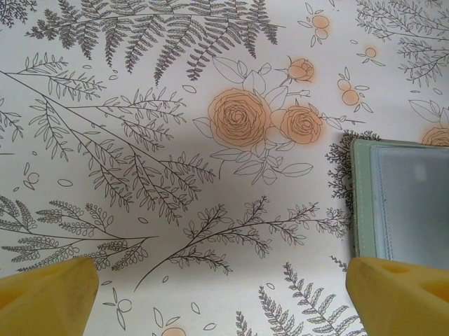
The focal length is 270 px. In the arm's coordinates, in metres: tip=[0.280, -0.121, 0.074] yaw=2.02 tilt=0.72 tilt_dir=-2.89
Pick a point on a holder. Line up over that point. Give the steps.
Holder: at (361, 203)
Going straight down, the gripper lands at: (212, 256)
Offset right in the image ≈ 0.088 m
Offset up in the image ≈ 0.030 m
Image right, in the arm's axes = (cos(yaw), sin(yaw)) = (cos(2.02), sin(2.02)) = (-0.434, 0.901)
Image up, in the arm's axes = (-sin(yaw), cos(yaw)) = (-0.901, -0.434)
Move = offset right · image right + offset up · image up = 0.088 · (-0.434, 0.901) + 0.030 · (-0.901, -0.434) = (-0.065, 0.066) m
Goal = tip + move = (0.280, -0.121) + (-0.065, 0.066) = (0.215, -0.055) m
Length of the move = √((-0.065)² + 0.066²) = 0.093 m
Lined up before the move (within 0.02 m)? 0.093 ≥ 0.02, so no
